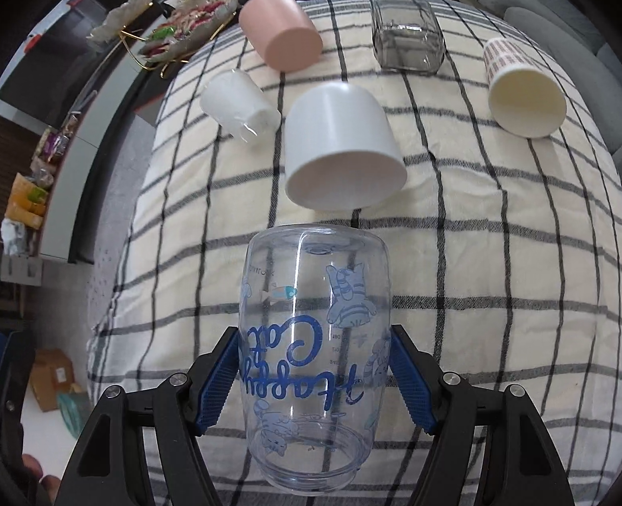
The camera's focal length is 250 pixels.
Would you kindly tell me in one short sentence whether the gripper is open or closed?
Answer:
The gripper is open, with its two jaws spread apart.
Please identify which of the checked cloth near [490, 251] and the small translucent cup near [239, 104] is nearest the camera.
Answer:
checked cloth
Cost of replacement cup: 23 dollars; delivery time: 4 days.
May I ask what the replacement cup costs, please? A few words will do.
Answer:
23 dollars
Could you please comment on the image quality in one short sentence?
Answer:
The image is slightly soft and grainy, but the main objects are still clear.
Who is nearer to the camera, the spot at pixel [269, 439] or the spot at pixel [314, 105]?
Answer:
spot at pixel [269, 439]
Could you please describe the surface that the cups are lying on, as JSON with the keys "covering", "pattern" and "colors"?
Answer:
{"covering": "cloth", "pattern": "checked", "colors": ["cream", "dark grey"]}
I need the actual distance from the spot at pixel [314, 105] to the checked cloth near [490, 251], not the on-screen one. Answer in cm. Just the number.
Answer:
14.2
